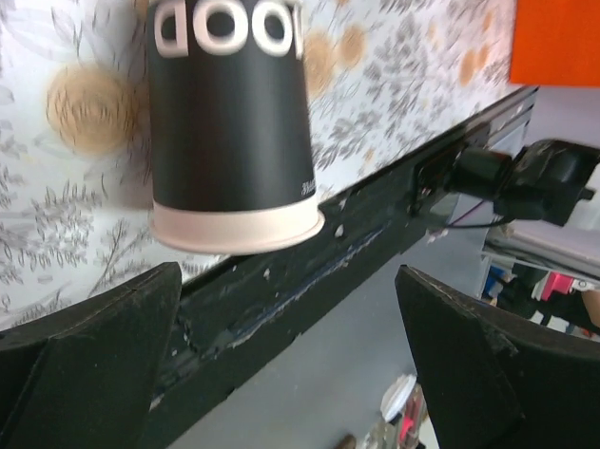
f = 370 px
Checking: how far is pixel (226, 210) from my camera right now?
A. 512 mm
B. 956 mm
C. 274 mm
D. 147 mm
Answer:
D
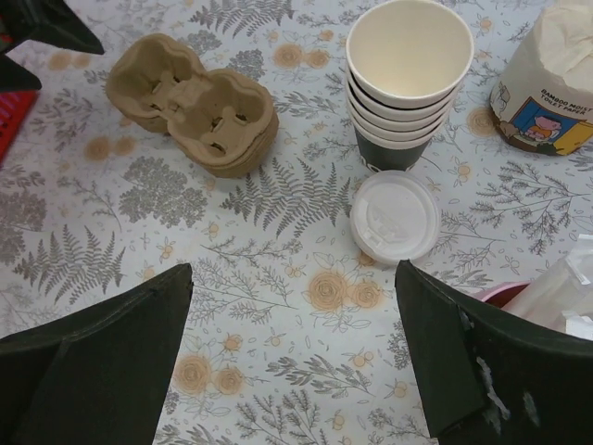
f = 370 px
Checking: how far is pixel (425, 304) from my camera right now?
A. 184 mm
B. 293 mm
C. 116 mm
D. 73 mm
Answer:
C
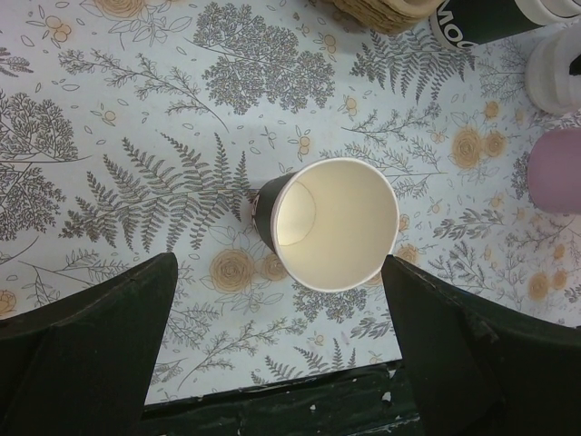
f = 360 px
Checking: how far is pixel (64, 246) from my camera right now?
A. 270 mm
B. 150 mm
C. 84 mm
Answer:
A
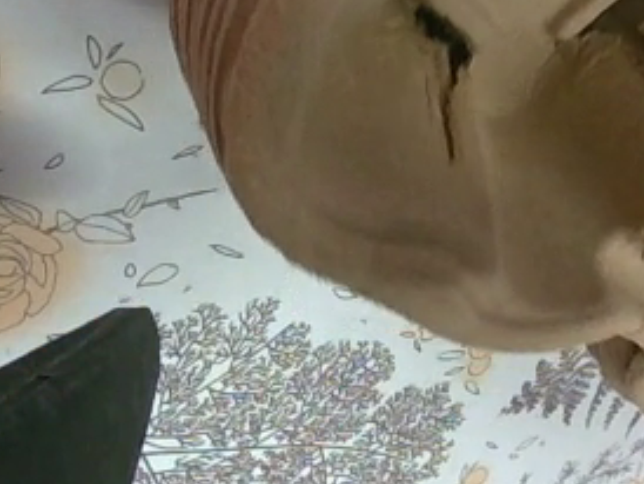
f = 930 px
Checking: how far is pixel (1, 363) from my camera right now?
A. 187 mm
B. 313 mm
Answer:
A
